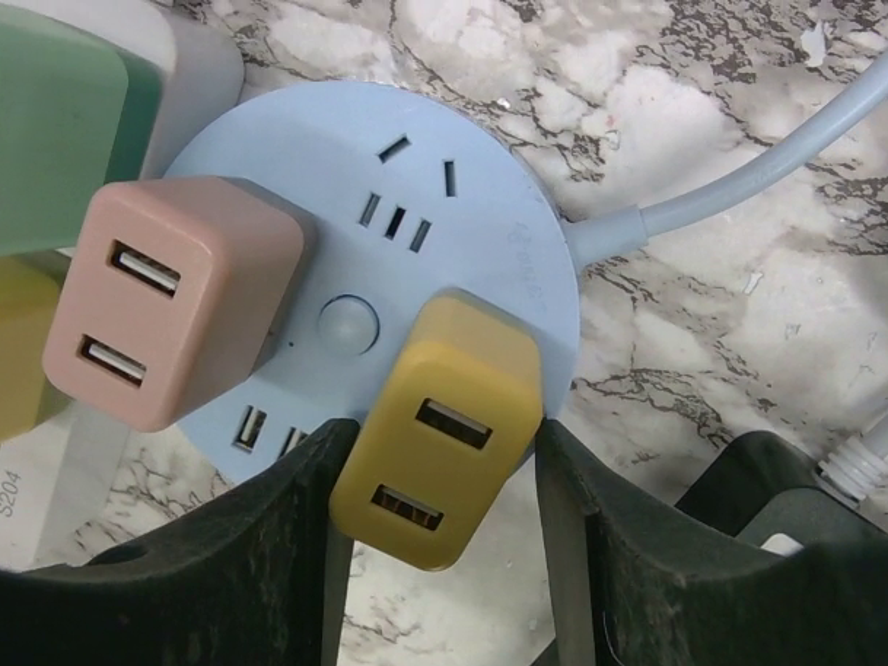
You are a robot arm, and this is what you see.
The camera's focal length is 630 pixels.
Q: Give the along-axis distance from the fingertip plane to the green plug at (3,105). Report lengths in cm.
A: 1.1 cm along the approach axis.
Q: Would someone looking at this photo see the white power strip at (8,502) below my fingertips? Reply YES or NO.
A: YES.
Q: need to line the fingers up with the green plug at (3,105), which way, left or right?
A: The green plug at (3,105)? left.
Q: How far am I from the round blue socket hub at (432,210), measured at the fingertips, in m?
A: Around 0.051 m, I'd say.
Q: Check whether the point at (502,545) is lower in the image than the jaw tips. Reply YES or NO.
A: YES.
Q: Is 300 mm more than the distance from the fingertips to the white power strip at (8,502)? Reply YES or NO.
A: YES
